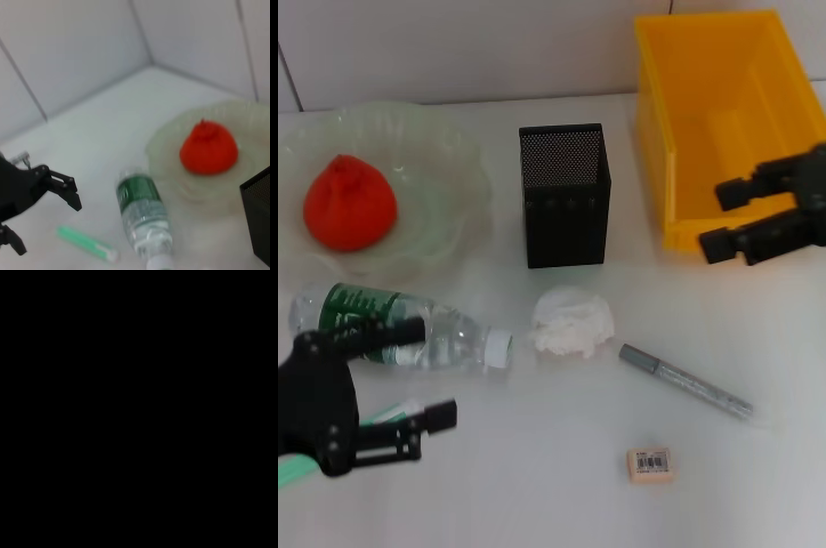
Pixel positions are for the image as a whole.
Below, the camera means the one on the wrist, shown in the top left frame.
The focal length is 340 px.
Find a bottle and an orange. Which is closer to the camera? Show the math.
Bottle: at (149, 220), depth ≈ 41.2 cm
Orange: at (209, 147), depth ≈ 49.5 cm
Compare the depths: 41.2 < 49.5
Closer: bottle
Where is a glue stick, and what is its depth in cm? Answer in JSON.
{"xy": [87, 243], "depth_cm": 47.4}
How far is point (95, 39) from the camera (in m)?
0.887
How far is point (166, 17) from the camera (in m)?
0.777
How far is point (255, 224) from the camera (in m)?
0.345
